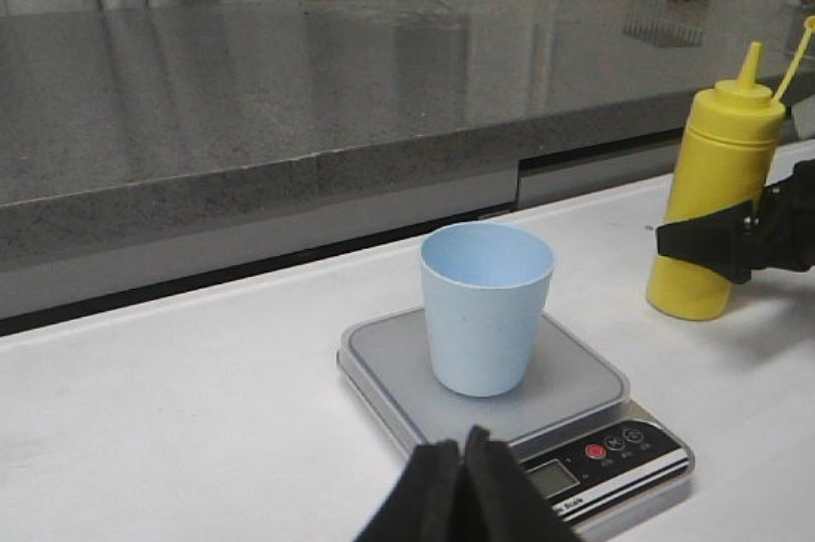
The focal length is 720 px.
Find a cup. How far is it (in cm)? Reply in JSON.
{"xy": [485, 270], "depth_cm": 44.4}
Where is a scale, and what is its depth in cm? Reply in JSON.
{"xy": [603, 462], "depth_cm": 40.9}
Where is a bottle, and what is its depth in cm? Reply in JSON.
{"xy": [735, 119], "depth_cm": 47.1}
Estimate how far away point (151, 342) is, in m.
0.52
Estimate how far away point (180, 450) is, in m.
0.43
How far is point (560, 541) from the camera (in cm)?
8.6
